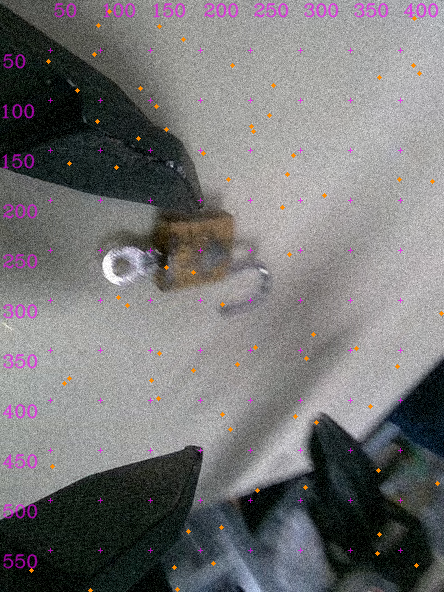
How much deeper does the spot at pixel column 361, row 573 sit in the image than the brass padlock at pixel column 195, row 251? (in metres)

Approximately 0.06 m

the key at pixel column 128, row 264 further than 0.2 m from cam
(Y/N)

N

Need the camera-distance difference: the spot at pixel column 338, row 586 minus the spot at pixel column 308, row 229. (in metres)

Approximately 0.03 m

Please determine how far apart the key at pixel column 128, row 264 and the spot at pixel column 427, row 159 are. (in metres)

Approximately 0.14 m

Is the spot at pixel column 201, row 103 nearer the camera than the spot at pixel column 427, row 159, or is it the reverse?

The spot at pixel column 201, row 103

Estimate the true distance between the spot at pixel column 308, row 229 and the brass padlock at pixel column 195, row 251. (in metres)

Approximately 0.05 m

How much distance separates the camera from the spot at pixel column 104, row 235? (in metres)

Approximately 0.10 m

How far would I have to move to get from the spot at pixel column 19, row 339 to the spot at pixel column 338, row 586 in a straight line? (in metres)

Approximately 0.19 m

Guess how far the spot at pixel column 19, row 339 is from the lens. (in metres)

Approximately 0.10 m

